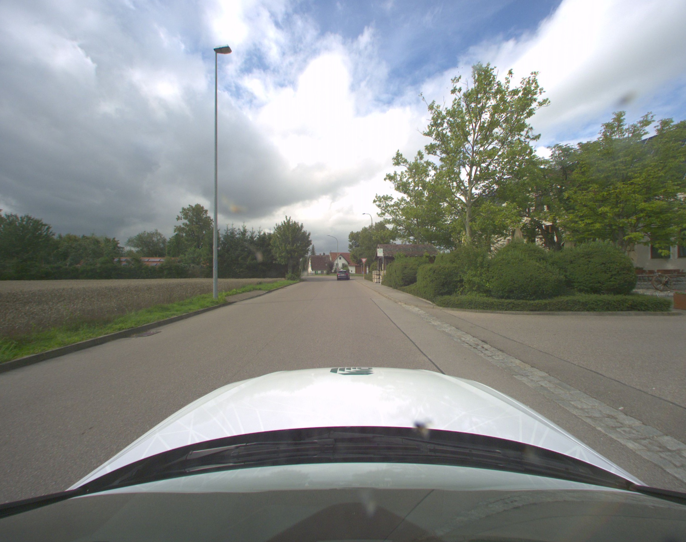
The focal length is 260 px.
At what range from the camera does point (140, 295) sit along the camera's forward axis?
33.2 feet

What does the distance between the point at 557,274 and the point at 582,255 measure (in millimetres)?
1283

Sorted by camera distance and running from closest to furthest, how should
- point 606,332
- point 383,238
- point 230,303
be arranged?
point 606,332, point 230,303, point 383,238

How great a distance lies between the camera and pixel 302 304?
12328mm

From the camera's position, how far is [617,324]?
648cm

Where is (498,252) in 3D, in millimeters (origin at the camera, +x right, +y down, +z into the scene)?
(5728, -678, 9405)

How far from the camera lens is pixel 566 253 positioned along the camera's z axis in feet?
29.9

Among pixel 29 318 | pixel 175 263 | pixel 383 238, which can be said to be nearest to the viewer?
pixel 29 318

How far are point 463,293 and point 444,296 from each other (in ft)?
2.38

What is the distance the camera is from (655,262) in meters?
20.6

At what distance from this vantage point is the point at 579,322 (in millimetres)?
6832

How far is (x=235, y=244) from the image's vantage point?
40.9m

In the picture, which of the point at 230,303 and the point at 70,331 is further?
the point at 230,303

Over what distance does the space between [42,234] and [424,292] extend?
2337 inches

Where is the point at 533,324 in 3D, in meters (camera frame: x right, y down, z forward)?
(5.03, 1.38, 6.75)

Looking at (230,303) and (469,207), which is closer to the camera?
(230,303)

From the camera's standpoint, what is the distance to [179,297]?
476 inches

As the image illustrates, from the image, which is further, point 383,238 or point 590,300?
point 383,238

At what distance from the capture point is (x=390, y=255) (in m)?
23.1

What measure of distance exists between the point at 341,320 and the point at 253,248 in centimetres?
3678

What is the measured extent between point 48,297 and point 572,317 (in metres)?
17.9

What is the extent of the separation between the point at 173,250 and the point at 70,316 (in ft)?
233

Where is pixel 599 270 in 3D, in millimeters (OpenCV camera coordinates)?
(8266, -32, 8178)
